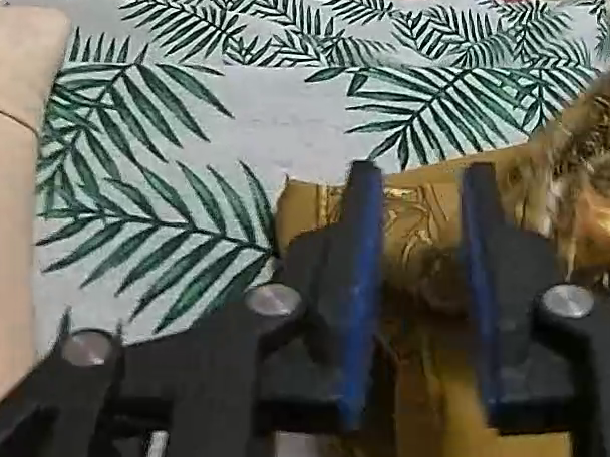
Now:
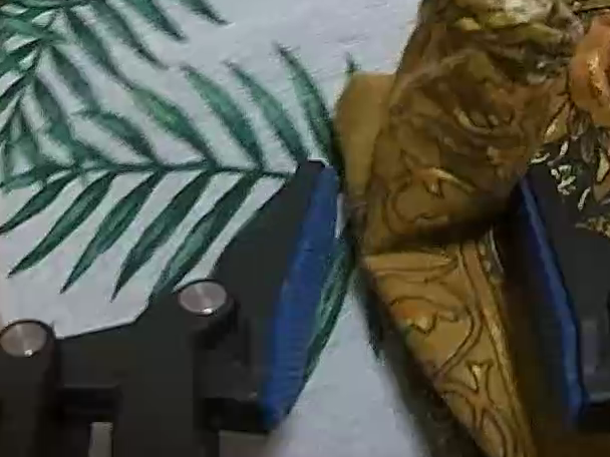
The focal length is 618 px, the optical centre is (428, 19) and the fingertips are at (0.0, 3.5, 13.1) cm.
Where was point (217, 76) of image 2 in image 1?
[201, 174]
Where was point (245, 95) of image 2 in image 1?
[218, 188]
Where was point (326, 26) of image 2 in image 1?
[274, 154]
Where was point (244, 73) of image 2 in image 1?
[218, 175]
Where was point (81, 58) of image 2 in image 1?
[109, 144]
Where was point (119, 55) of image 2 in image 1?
[136, 147]
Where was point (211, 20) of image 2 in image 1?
[199, 137]
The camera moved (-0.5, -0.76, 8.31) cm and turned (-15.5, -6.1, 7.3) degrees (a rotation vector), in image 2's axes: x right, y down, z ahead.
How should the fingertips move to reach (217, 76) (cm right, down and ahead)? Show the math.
Same point in image 1: (201, 174)
Lens distortion: too large to triangulate
Estimated depth ≈ 14.0 cm
Right of the camera ≈ -5.0 cm
Down from the camera ≈ 1.3 cm
From the fingertips = (right, down, depth) − fingertips = (-5.0, 1.3, 14.0) − (0.0, 3.5, 13.1) = (-5.0, -2.2, 0.9) cm
Between the fingers? no
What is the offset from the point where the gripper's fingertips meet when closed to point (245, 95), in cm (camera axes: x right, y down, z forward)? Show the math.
Same point in image 1: (218, 188)
Lens distortion: too large to triangulate
Estimated depth ≈ 13.8 cm
Right of the camera ≈ -4.2 cm
Down from the camera ≈ 1.8 cm
From the fingertips = (right, down, depth) − fingertips = (-4.2, 1.8, 13.8) − (0.0, 3.5, 13.1) = (-4.2, -1.7, 0.7) cm
Between the fingers? maybe
